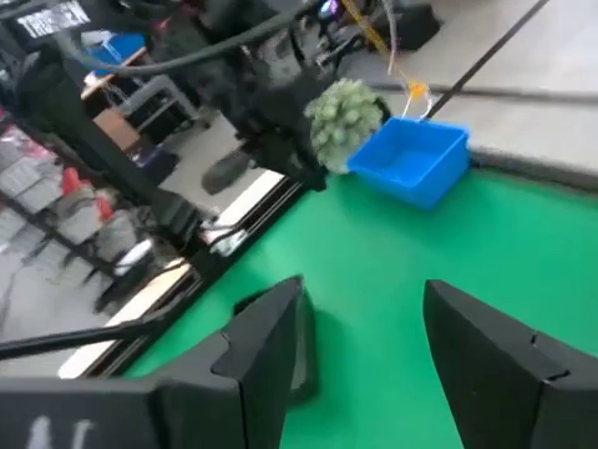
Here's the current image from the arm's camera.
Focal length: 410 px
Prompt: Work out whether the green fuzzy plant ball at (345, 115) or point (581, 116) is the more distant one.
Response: When the green fuzzy plant ball at (345, 115) and point (581, 116) are compared by camera distance, the farther is point (581, 116).

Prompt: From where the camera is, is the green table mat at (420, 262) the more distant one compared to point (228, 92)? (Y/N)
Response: Y.

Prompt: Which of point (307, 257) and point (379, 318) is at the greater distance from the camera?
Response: In terms of distance to the camera, between point (307, 257) and point (379, 318) the larger belongs to point (307, 257).

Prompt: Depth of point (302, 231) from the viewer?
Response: Point (302, 231) is at a depth of 67.6 centimeters.

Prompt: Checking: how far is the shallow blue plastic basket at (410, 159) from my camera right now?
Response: The shallow blue plastic basket at (410, 159) appears at a camera distance of 61.6 centimeters.

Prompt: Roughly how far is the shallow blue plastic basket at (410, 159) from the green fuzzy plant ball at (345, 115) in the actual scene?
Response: The distance of the shallow blue plastic basket at (410, 159) from the green fuzzy plant ball at (345, 115) is about 12.1 centimeters.

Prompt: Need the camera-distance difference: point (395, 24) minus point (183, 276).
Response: The offset in depth of point (395, 24) relative to point (183, 276) is 216.6 centimeters.

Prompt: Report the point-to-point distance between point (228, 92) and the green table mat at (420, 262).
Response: The green table mat at (420, 262) lies at a distance from point (228, 92) of about 29.4 centimeters.

